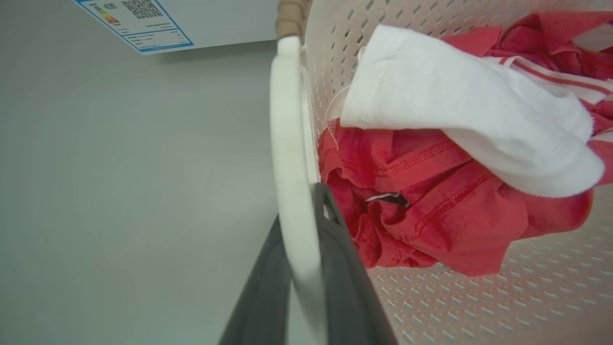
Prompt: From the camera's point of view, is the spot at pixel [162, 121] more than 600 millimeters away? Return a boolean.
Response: false

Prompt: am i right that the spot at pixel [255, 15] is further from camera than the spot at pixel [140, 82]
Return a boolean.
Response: false

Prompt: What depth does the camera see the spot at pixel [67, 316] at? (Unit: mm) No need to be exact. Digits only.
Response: 245

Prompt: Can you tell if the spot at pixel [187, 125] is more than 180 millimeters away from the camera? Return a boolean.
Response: true

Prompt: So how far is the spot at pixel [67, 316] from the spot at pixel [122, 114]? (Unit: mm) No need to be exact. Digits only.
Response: 245

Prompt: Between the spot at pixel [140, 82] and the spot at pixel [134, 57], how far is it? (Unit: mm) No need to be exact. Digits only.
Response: 34

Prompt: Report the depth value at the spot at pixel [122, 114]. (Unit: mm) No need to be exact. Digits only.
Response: 288

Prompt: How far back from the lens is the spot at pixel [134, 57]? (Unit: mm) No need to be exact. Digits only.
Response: 295

